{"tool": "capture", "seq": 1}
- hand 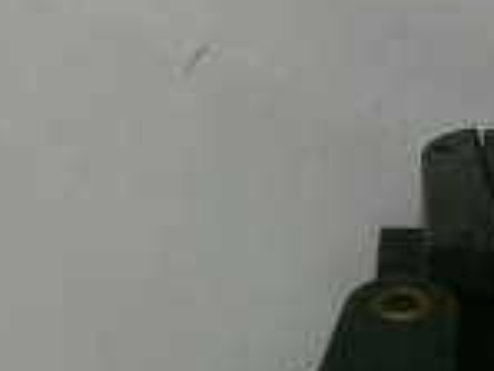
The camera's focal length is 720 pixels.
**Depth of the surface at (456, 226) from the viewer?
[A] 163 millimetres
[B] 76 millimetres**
B

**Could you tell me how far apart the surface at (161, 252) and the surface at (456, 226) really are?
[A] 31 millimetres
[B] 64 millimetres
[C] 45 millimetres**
B

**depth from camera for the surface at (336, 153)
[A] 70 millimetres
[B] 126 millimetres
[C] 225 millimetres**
B

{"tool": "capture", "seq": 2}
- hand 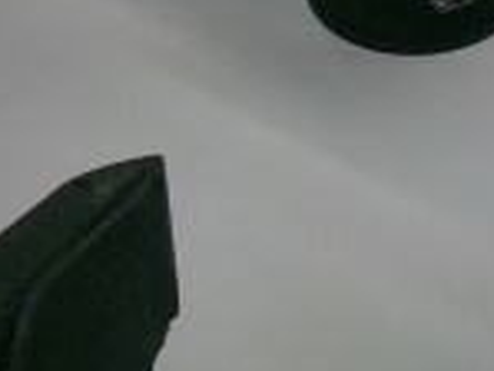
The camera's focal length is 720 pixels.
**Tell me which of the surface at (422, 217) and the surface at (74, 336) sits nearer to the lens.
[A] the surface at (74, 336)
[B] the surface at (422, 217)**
A

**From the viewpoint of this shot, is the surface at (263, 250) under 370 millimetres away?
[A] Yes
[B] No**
A

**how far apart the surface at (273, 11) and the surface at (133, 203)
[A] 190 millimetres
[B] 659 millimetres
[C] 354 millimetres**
A

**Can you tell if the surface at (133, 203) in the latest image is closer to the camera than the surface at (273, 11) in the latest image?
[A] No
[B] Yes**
B

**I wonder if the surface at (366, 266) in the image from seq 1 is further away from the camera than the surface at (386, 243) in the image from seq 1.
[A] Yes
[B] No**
A

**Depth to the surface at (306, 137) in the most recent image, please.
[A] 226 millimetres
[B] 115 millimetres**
A

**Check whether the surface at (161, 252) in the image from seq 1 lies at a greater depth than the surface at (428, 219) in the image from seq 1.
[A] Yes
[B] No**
A

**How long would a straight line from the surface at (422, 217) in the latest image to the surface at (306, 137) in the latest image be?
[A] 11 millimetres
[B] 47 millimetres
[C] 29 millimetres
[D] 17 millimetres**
B

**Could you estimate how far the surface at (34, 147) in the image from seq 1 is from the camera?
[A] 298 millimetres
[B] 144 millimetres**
B

